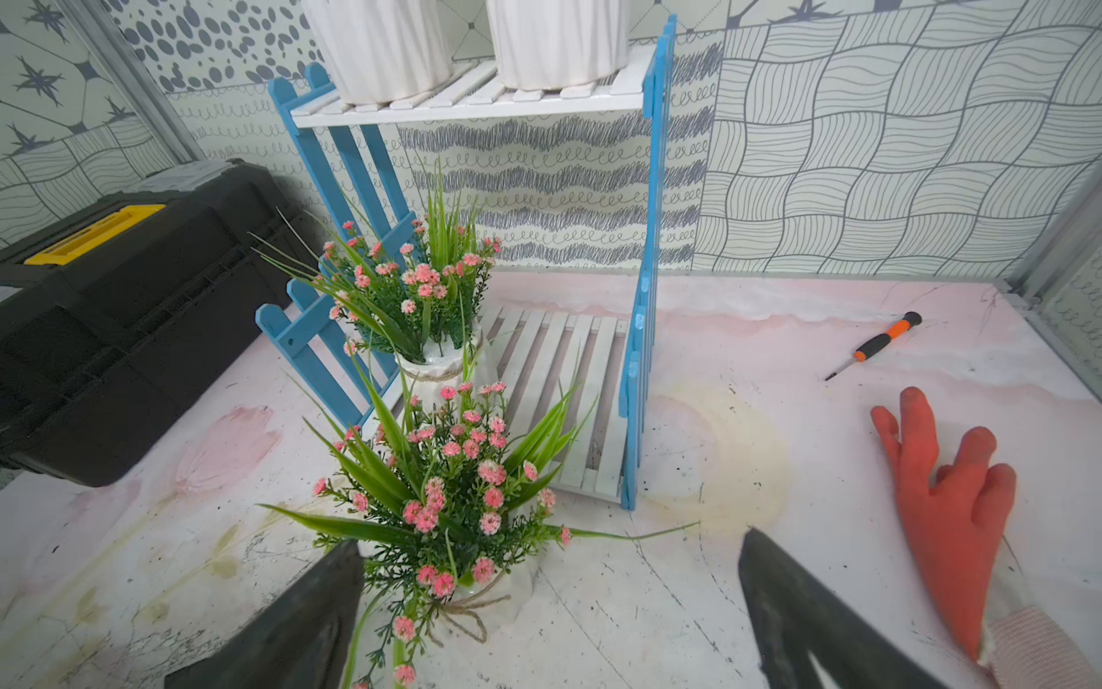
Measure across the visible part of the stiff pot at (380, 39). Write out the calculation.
Physical size ≈ 8.5 cm
Opposite edges: (321, 52), (449, 52)
Size in the image = 449 - 321 = 128 px
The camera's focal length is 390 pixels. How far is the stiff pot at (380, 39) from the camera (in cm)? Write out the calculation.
Distance = focal length * physical size / size in the image = 390 * 8.5 / 128 = 25.9 cm
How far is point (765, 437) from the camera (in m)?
0.367
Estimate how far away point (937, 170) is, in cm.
43.2
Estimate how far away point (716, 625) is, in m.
0.274
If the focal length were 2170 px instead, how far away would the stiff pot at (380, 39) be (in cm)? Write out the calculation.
Distance = focal length * physical size / size in the image = 2170 * 8.5 / 128 = 144.1 cm
